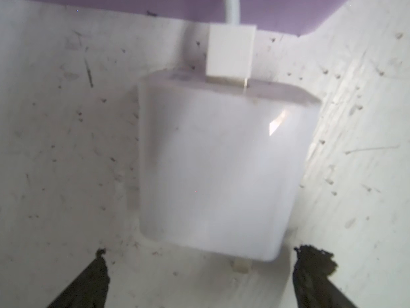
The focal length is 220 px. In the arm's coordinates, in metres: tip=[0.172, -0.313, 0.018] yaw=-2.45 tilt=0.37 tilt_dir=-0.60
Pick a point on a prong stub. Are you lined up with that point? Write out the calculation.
Prong stub: at (242, 267)
Spot straight below the gripper: (198, 252)
Offset right in the picture ≈ 0.020 m
Offset up in the picture ≈ -0.005 m
Picture right, in the arm's axes = (cos(yaw), sin(yaw)) = (cos(-2.45), sin(-2.45)) = (-0.770, -0.638)
Picture up, in the arm's axes = (-sin(yaw), cos(yaw)) = (0.638, -0.770)
Move = offset right * picture right + offset up * picture up = 0.020 * (-0.770, -0.638) + (-0.005) * (0.638, -0.770) = (-0.019, -0.009) m
Target = tip + move = (0.172, -0.313) + (-0.019, -0.009) = (0.153, -0.322) m
Length of the move = sqrt((-0.019)^2 + (-0.009)^2) = 0.021 m
Lined up (within 0.02 m)? 0.021 >= 0.02, so no
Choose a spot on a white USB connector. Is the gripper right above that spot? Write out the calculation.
White USB connector: at (232, 51)
Spot straight below the gripper: (198, 252)
Offset right in the picture ≈ 0.013 m
Offset up in the picture ≈ 0.078 m
Picture right, in the arm's axes = (cos(yaw), sin(yaw)) = (cos(-2.45), sin(-2.45)) = (-0.770, -0.638)
Picture up, in the arm's axes = (-sin(yaw), cos(yaw)) = (0.638, -0.770)
Move = offset right * picture right + offset up * picture up = 0.013 * (-0.770, -0.638) + 0.078 * (0.638, -0.770) = (0.040, -0.068) m
Target = tip + move = (0.172, -0.313) + (0.040, -0.068) = (0.212, -0.381) m
Length of the move = sqrt(0.040^2 + (-0.068)^2) = 0.079 m
Lined up (within 0.02 m)? 0.079 >= 0.02, so no
